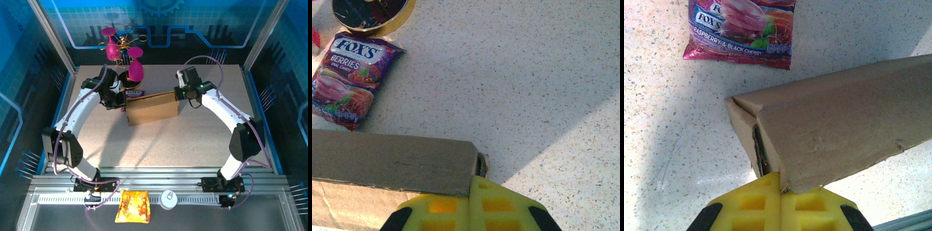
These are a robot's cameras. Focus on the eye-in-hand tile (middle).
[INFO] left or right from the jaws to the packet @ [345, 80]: left
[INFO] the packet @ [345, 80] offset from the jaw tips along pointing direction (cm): 21.1
